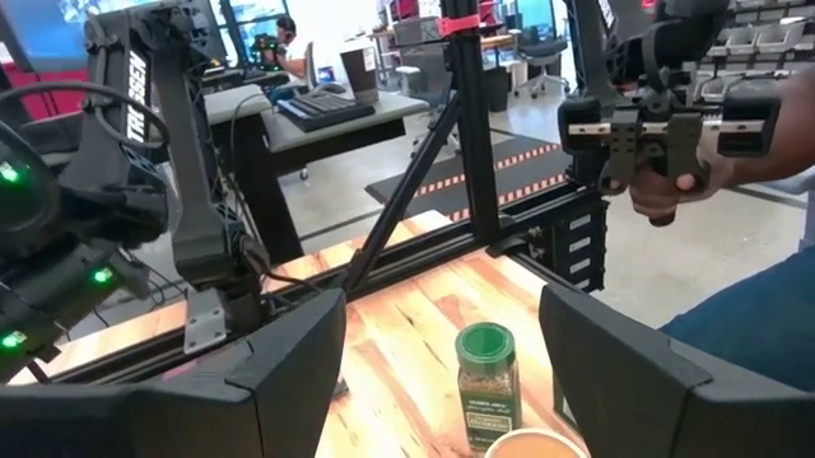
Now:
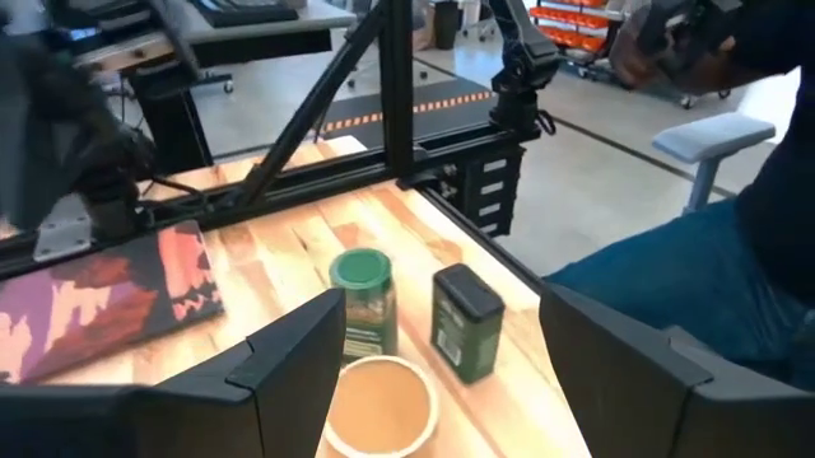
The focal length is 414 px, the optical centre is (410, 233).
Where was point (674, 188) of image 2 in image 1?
[777, 217]
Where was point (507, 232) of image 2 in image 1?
[601, 286]
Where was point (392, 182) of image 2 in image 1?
[482, 250]
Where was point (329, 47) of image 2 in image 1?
[403, 132]
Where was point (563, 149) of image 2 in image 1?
hidden
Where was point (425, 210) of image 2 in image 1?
[520, 274]
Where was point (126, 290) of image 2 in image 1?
hidden
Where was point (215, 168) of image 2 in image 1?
[316, 254]
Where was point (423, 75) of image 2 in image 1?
hidden
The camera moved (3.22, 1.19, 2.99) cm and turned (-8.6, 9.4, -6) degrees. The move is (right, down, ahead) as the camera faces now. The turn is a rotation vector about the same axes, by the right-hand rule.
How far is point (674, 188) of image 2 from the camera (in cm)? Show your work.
In image 1: (777, 217)
Lens distortion: small
Without the rotation = (777, 217) rotated by (8.6, -9.4, 6) degrees = (676, 191)
Disparity in y = 191 - 188 = 3 px, too small to triangulate
Depth by eye ~ 206.9 cm
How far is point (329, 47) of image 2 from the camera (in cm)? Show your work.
In image 1: (403, 132)
Lens distortion: small
Without the rotation = (403, 132) rotated by (8.6, -9.4, 6) degrees = (347, 57)
Disparity in x = 347 - 329 = 18 px
Pixels from centre = 347 - 410 = -63 px
Depth = (focal length * move right - pixels from centre * move ahead) / disparity = (414 * 3.22 - (-63) * 2.99) / 18 = (1333.08 - (-188.37)) / 18 = 1521.45 / 18 = 84.5 cm
